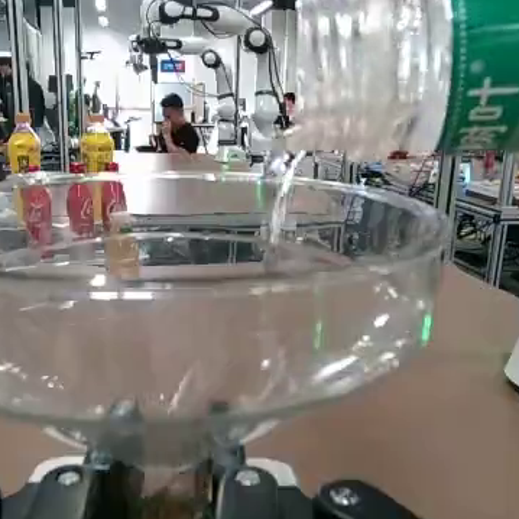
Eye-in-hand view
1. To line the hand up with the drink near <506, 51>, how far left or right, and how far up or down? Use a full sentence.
For the TCP to aim directly at the drink near <506, 51>, the required in-plane correction is 0.125 m right and 0.120 m up.
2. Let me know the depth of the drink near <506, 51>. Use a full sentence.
The drink near <506, 51> lies at roughly 0.218 m from the camera.
